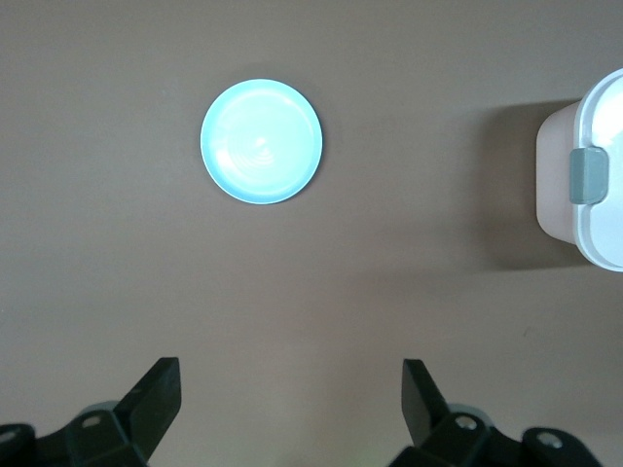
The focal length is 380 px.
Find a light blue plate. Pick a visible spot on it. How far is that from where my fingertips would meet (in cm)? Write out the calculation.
Where the fingertips would meet: at (290, 380), depth ≈ 16.4 cm
Light blue plate: at (260, 130), depth ≈ 58.1 cm
Ahead = object depth − fingertip depth = 58.1 − 16.4 = 41.7 cm
Right of the fingertips ≈ -7.3 cm
Down from the fingertips ≈ -22.7 cm
Total distance = √(ahead² + right² + down²) = √(41.7² + (-7.3)² + (-22.7)²) = 48.0 cm
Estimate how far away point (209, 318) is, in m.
0.63
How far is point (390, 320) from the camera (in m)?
0.62
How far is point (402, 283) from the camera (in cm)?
61.4
